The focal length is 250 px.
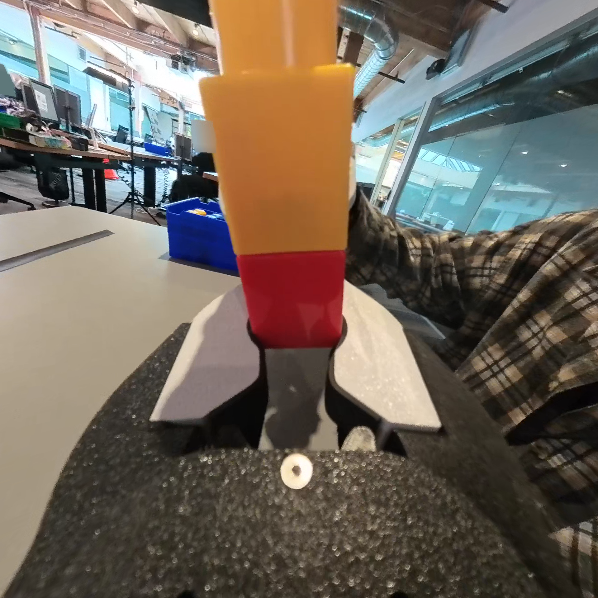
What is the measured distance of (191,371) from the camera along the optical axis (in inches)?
2.92

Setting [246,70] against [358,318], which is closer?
[246,70]

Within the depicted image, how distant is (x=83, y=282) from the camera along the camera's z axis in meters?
0.362

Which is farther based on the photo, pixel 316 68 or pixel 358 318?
pixel 358 318

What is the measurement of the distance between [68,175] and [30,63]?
13.452ft

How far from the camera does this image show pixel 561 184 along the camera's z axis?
2023 mm

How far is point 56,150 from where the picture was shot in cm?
172.6

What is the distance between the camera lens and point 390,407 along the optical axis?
6.6 centimetres

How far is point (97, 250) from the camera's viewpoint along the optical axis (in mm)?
465

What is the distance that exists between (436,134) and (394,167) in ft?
4.085

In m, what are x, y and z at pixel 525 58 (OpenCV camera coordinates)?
(1.980, -2.106, 2.196)

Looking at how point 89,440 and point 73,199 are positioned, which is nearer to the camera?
point 89,440

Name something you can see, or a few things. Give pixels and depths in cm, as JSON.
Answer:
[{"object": "blue bin", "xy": [197, 239], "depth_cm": 50.6}, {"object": "grey table", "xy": [81, 307], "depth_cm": 31.2}, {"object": "yellow block", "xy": [278, 168], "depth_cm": 5.8}, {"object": "red block", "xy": [292, 297], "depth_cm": 7.8}]

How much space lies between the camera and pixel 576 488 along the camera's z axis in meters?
0.233

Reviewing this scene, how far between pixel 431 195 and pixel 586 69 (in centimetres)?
153.4

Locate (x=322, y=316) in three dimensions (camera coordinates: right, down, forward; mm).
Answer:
(8, 6, 82)

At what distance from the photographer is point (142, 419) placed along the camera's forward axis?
2.43 inches

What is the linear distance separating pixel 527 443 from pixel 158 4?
5.109m
